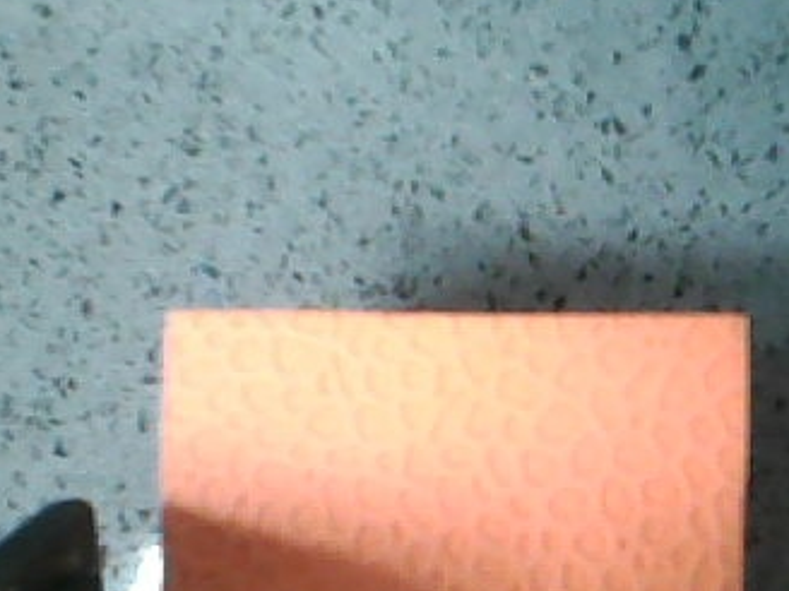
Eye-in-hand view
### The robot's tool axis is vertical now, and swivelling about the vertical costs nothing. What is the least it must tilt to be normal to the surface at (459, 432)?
1 deg.

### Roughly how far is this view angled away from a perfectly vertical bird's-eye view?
15 deg.

